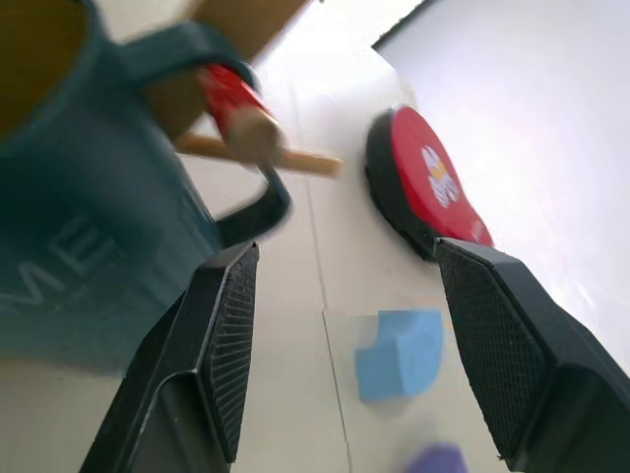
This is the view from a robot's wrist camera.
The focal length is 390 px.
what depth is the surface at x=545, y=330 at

6.0 cm

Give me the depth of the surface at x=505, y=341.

6.7 cm

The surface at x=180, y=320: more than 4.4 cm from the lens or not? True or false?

true

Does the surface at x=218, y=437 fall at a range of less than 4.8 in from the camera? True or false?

true

